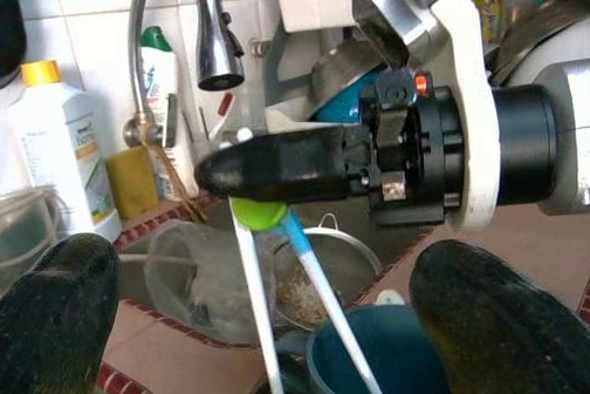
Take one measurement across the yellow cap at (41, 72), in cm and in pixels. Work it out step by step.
Physical size ≈ 4.0 cm
Edges: (22, 75), (59, 70)
Size in pixels = √((59 - 22)² + (75 - 70)²) = 37 px
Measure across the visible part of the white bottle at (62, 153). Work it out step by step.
Physical size ≈ 8.2 cm
Edges: (25, 162), (97, 146)
Size in pixels = √((97 - 25)² + (162 - 146)²) = 74 px
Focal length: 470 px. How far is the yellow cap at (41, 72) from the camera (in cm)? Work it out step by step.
Distance = focal length × physical size / size in pixels = 470 × 4.0 / 37 = 50.8 cm
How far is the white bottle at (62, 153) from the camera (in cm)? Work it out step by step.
Distance = focal length × physical size / size in pixels = 470 × 8.2 / 74 = 52.1 cm
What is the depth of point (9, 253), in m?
0.480
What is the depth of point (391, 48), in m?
0.192
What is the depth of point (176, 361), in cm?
37.2
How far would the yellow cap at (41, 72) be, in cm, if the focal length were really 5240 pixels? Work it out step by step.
Distance = focal length × physical size / size in pixels = 5240 × 4.0 / 37 = 566.5 cm
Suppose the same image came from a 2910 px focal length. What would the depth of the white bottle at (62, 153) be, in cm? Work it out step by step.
Distance = focal length × physical size / size in pixels = 2910 × 8.2 / 74 = 322.5 cm
